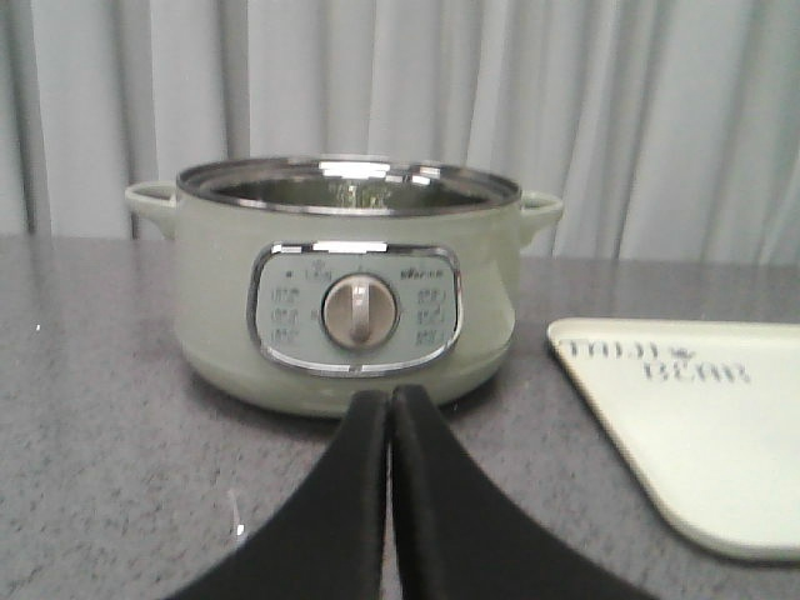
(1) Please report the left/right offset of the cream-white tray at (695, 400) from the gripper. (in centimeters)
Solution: Right by 21.5 cm
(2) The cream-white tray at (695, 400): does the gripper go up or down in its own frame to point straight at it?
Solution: Down
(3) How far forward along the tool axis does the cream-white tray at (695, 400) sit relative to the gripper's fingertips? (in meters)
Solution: 0.255 m
